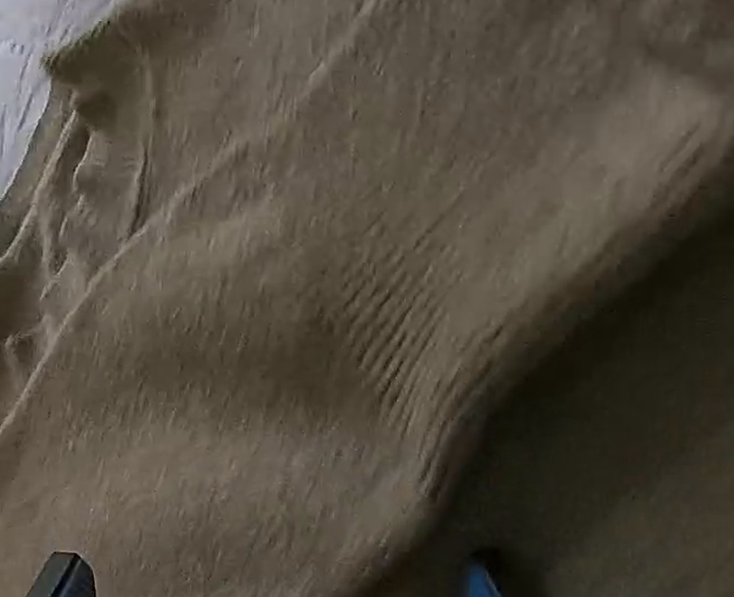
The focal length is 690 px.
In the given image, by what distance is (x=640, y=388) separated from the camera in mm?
95

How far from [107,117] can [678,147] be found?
0.161 metres

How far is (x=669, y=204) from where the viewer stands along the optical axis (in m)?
0.091

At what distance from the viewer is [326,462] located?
127mm

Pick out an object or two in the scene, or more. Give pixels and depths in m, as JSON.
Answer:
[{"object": "folded sleeve", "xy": [288, 410], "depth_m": 0.135}]

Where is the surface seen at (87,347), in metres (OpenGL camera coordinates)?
(-0.075, -0.012, -0.174)

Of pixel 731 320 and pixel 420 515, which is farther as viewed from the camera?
pixel 420 515

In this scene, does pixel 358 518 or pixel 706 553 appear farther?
pixel 358 518

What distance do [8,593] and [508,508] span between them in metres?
0.207

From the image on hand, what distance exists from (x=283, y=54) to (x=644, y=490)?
11.7 centimetres

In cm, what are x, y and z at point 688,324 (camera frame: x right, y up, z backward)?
(4.7, -0.3, -9.2)

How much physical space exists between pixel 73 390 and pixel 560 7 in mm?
158

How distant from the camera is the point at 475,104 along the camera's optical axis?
0.115m

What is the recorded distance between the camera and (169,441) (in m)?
0.156

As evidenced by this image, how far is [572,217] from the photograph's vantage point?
9.9cm

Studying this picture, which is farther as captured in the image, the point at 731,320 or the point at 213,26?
the point at 213,26

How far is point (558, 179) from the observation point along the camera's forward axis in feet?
0.338

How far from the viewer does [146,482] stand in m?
0.161
